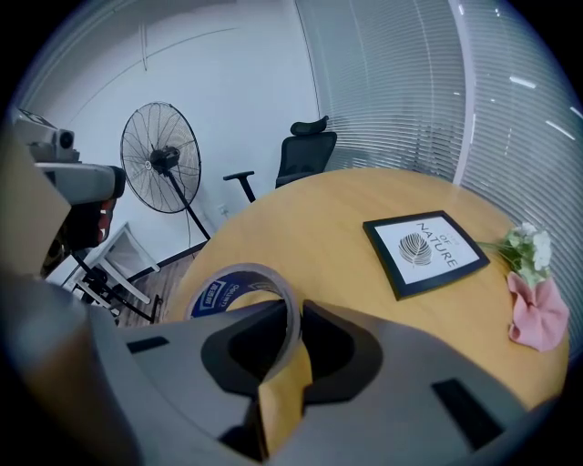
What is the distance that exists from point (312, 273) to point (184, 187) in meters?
1.106

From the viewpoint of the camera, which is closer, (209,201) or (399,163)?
(399,163)

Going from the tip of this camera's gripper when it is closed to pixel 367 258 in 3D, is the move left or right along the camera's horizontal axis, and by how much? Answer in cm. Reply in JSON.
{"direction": "right", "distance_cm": 12.3}

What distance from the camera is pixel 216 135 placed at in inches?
36.75

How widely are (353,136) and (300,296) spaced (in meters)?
1.083

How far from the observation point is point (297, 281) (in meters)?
0.195

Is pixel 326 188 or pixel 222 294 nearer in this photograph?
pixel 222 294

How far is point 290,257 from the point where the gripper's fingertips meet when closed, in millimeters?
128

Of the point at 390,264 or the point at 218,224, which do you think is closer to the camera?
the point at 390,264

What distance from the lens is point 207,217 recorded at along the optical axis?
1.333m

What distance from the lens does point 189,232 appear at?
52.07 inches

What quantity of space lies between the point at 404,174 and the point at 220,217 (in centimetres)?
156.3

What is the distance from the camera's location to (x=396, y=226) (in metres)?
0.224

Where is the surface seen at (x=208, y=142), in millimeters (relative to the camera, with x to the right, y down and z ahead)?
(-739, -792, 943)

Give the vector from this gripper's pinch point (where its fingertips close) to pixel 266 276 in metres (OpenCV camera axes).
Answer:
(-0.016, -0.017, 0.006)

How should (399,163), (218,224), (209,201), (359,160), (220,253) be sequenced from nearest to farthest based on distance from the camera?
(220,253), (399,163), (359,160), (209,201), (218,224)

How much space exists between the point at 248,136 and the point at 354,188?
3.674 ft

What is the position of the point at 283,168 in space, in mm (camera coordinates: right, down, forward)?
(-88, -564, 1117)

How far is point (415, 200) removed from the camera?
293mm

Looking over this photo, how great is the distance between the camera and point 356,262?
20.0 centimetres

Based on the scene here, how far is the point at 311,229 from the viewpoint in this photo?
10.96 inches

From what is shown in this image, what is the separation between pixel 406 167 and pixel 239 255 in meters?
0.902

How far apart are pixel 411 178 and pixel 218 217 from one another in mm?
1601

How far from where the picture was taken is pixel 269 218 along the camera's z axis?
1.114 feet

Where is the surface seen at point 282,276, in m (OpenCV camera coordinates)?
(-0.017, 0.065, 0.207)

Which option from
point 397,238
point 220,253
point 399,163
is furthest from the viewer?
point 399,163

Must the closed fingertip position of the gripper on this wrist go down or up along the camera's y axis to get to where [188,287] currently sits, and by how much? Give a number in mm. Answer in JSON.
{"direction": "down", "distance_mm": 47}
